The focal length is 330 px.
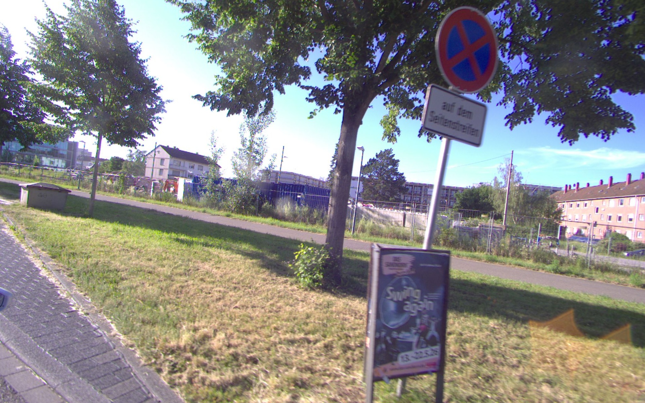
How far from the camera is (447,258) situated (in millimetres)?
13406

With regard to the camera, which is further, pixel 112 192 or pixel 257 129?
pixel 112 192

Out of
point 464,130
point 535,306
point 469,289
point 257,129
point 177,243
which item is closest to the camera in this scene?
point 464,130

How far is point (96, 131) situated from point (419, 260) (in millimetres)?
12891

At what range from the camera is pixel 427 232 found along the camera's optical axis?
17.8m

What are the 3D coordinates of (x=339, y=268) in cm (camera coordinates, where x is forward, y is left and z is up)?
(677, -32, -115)

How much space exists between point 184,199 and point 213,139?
5096 millimetres

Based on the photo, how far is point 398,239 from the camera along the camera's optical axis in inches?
668

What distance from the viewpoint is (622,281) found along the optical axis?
38.1 feet

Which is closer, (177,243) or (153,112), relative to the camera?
(177,243)

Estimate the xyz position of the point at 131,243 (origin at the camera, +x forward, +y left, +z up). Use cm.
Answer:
(777, 452, -75)

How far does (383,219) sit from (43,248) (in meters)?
16.0

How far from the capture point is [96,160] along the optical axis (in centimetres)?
1183

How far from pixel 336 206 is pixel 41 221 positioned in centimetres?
834

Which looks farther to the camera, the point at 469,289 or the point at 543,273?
the point at 543,273

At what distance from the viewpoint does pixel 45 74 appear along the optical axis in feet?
33.2

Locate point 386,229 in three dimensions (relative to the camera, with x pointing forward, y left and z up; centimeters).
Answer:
(1753, -331, -95)

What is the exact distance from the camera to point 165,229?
38.0ft

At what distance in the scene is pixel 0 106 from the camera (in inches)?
627

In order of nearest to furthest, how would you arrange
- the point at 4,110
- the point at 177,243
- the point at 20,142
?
the point at 177,243 → the point at 4,110 → the point at 20,142

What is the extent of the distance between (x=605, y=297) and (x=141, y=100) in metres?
14.7

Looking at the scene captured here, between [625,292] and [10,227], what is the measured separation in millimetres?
16754

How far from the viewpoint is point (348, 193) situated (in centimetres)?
685
